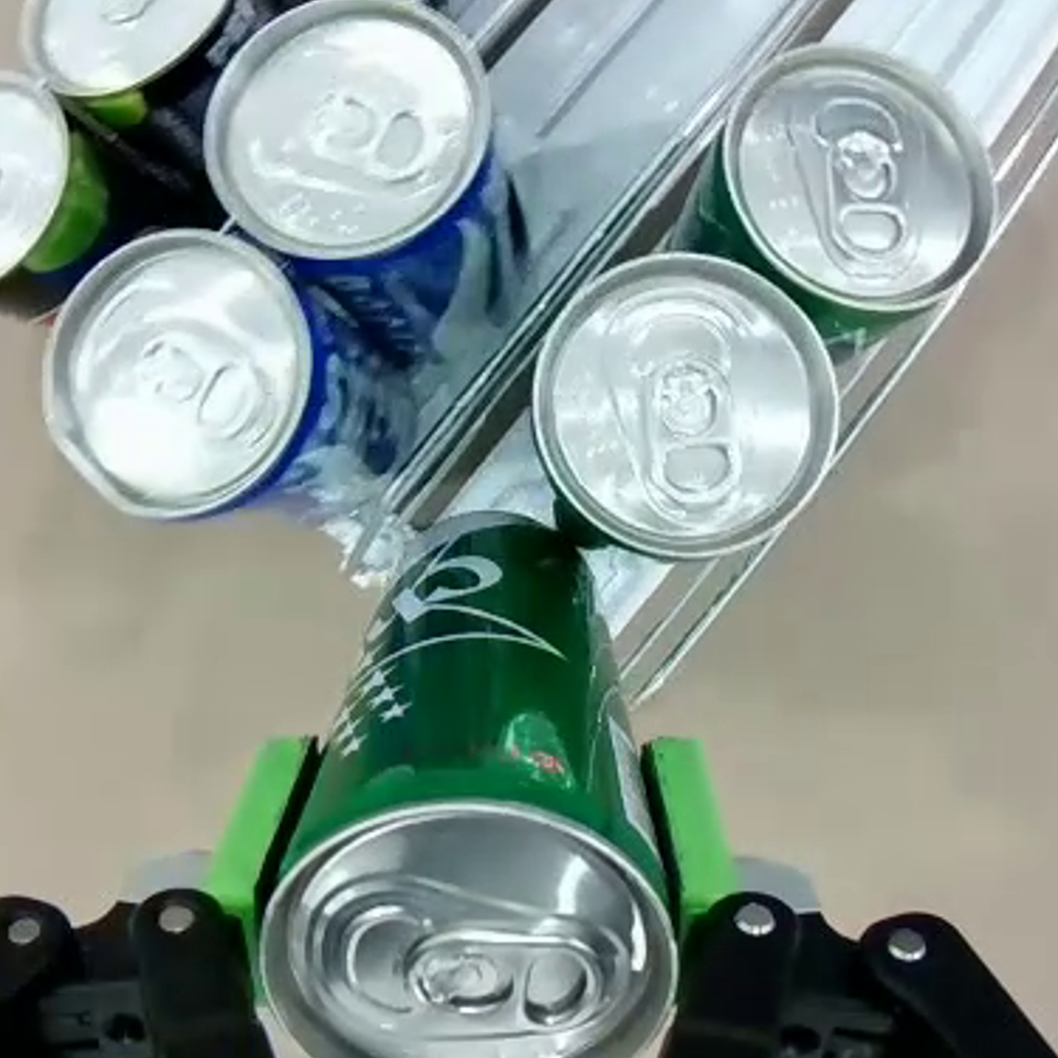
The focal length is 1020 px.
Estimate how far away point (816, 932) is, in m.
0.099
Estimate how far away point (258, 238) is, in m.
0.174
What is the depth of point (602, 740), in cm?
12.5
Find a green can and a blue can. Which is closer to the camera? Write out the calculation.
Green can: pixel (469, 957), depth ≈ 10.2 cm
Blue can: pixel (351, 159), depth ≈ 17.1 cm
Depths: 10.2 < 17.1
Answer: green can
